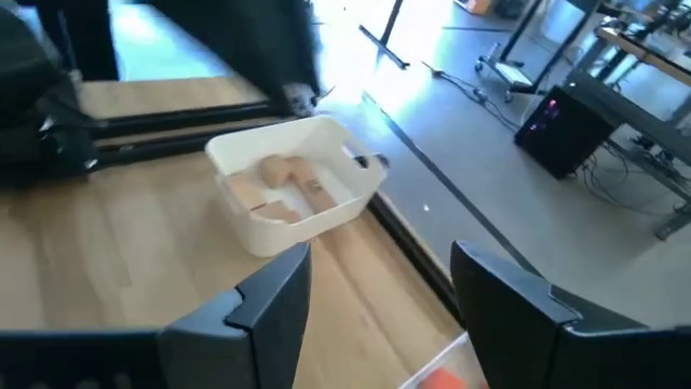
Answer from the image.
1. How much further along its pointing direction must the tool tip go to reach the level of the pale wood blocks at (284, 173), in mm? Reply in plain English.
That'd be 395 millimetres.
2. lateral offset of the pale wood blocks at (284, 173) from the gripper fingers, in mm? Reply in plain English.
Just about 108 millimetres left.
3. How far left/right must the TCP travel to sit in line with the white bin at (274, 232), in mm? Reply in plain English.
Close to 96 millimetres left.
4. Tell me the along-axis distance from the gripper's tips to the white bin at (274, 232). Report lengths in mm. Reply in plain English.
About 257 millimetres, forward only.
